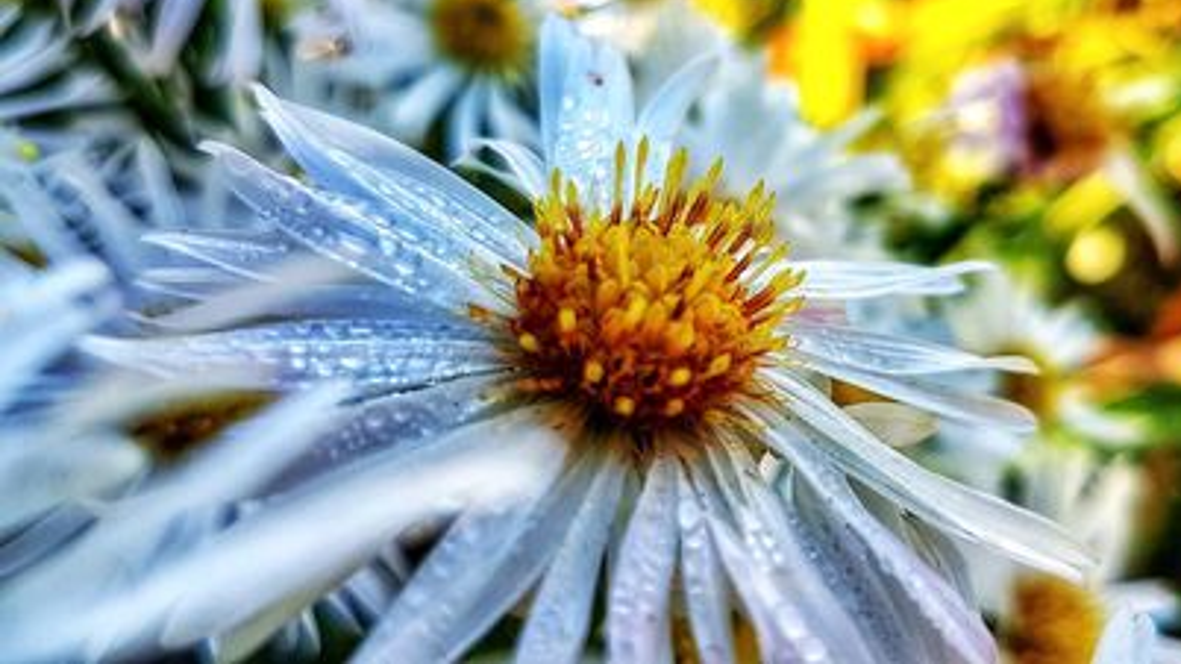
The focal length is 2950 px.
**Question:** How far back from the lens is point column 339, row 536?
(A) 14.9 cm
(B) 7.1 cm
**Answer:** (B) 7.1 cm

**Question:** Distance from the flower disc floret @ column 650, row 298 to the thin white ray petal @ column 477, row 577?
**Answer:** 2.1 cm

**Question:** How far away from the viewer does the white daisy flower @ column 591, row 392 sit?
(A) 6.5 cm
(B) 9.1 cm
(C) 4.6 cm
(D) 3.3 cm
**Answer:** (B) 9.1 cm

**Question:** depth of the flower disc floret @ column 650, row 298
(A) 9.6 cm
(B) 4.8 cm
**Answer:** (A) 9.6 cm

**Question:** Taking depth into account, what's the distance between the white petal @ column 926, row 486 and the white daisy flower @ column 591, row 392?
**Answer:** 1.1 cm

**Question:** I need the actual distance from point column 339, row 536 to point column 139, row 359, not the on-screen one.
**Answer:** 0.7 cm

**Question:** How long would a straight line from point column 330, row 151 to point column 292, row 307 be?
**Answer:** 0.6 cm

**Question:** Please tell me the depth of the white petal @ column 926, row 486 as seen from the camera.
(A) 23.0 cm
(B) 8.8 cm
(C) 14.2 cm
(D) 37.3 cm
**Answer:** (B) 8.8 cm

